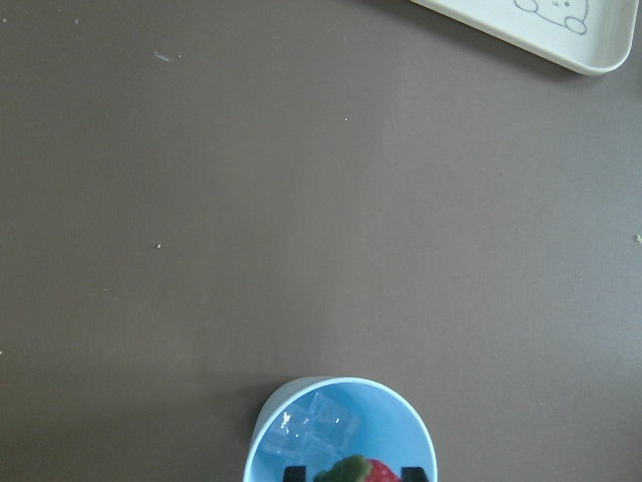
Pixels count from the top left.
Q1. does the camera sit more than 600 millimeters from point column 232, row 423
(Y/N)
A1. N

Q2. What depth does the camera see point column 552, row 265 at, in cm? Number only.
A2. 30.7

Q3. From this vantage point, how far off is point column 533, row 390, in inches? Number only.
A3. 11.4

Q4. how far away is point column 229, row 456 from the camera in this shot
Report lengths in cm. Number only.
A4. 24.8

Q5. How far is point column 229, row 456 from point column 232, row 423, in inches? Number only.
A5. 0.7

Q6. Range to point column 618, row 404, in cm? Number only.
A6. 30.0

